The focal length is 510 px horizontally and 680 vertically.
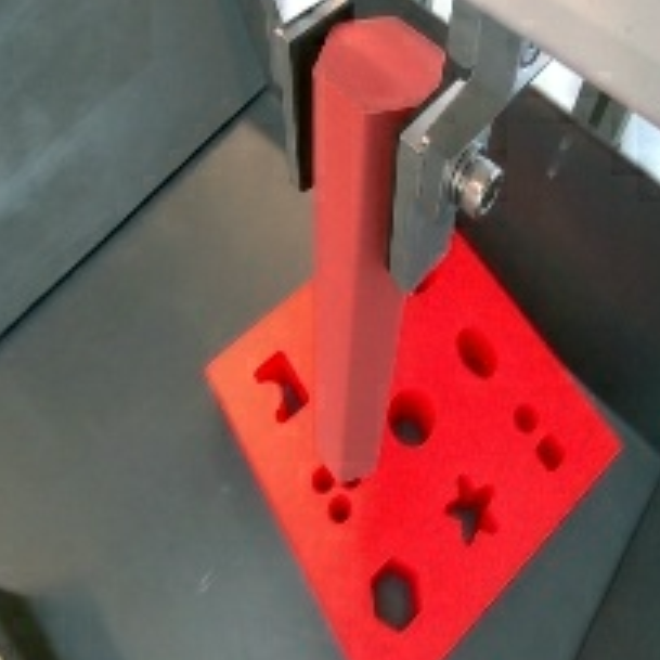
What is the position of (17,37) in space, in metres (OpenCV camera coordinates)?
(-0.288, -0.203, 0.464)

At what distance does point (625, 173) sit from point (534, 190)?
0.071 m

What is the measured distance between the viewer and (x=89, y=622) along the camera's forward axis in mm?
393

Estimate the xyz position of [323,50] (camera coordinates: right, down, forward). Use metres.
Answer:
(-0.002, -0.053, 0.126)

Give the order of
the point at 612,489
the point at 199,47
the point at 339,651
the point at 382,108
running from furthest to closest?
the point at 199,47
the point at 612,489
the point at 339,651
the point at 382,108

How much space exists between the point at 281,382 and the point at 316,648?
0.514ft

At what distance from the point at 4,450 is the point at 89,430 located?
7.2 cm

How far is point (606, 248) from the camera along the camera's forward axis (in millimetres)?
384

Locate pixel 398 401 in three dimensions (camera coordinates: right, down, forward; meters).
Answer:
(0.055, 0.043, 0.406)

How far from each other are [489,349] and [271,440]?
18.3 cm

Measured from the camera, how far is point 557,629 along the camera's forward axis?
14.94 inches

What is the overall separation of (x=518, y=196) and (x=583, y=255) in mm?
63

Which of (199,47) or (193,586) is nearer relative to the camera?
(193,586)

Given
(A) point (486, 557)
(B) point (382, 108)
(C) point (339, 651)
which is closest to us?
(B) point (382, 108)

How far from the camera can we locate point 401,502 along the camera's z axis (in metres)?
0.367

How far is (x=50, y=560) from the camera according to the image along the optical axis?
1.345ft

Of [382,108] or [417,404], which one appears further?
[417,404]

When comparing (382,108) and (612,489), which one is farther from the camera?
(612,489)

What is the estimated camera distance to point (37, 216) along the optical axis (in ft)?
1.581

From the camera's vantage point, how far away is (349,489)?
14.62 inches

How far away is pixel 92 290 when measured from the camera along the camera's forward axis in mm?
496

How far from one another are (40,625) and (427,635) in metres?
0.290

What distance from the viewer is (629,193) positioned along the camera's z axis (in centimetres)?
35.6
